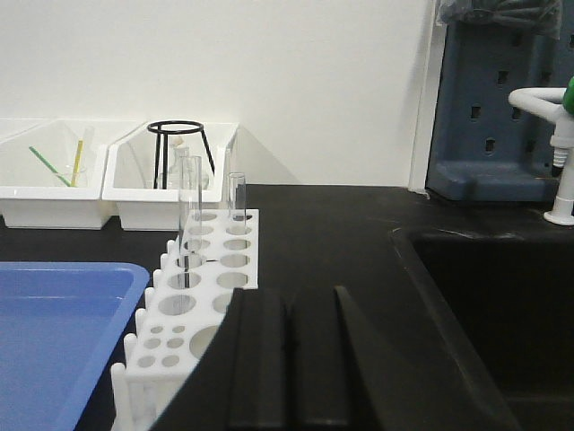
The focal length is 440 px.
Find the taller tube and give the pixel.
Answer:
(189, 210)

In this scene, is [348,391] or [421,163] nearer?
[348,391]

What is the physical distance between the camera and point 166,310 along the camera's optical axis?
28.3 centimetres

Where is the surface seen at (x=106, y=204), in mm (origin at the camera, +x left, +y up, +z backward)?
(255, -3, -626)

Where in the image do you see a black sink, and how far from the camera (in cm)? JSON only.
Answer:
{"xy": [503, 304], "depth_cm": 64.6}

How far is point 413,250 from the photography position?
0.582m

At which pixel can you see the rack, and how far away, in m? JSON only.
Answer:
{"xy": [213, 279], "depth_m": 0.317}

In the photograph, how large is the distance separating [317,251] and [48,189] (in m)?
0.360

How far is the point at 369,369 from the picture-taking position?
3.09 inches

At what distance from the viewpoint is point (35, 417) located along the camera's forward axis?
1.049 ft

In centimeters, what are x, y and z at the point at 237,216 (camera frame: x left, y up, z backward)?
(4.6, -1.3, -40.1)

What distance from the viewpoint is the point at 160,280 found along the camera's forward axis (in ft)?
1.040

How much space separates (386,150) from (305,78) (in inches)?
7.58

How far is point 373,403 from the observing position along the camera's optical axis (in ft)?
0.224

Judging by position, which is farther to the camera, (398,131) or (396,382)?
(398,131)

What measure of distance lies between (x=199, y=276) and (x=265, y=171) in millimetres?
506

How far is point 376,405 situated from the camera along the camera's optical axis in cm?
6.8

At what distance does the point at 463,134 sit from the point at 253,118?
1.181 feet

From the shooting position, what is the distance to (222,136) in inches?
30.49

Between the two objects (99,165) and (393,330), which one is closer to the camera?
(393,330)
